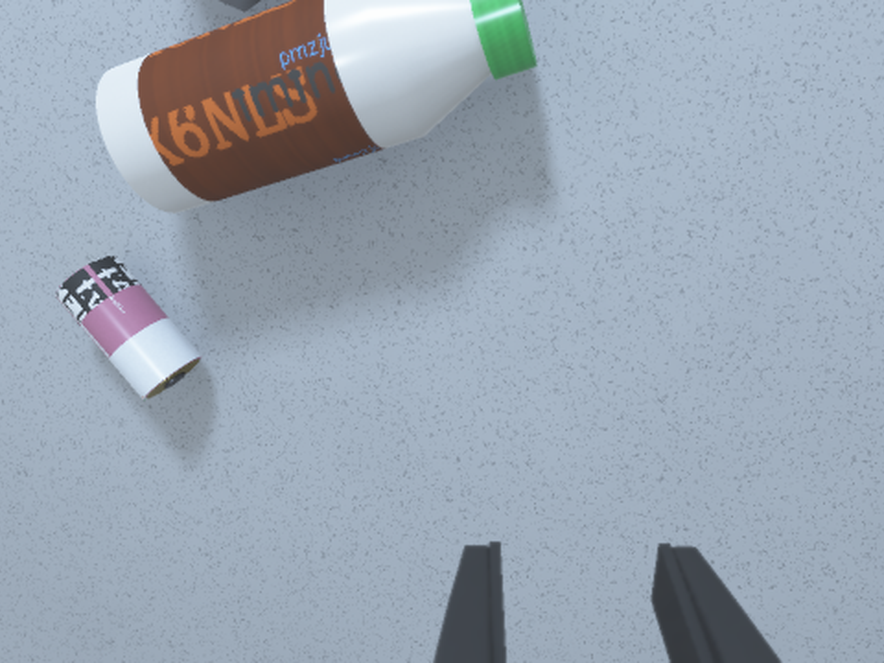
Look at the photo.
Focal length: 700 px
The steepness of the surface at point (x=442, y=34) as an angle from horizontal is 25 degrees.
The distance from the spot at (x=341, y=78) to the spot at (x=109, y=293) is 12 cm.
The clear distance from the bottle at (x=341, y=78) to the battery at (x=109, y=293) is 4 cm.
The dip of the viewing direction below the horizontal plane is 72 degrees.
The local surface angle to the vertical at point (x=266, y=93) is 83 degrees.
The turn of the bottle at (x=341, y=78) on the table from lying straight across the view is 16 degrees.
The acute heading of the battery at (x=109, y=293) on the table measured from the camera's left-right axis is 50 degrees.
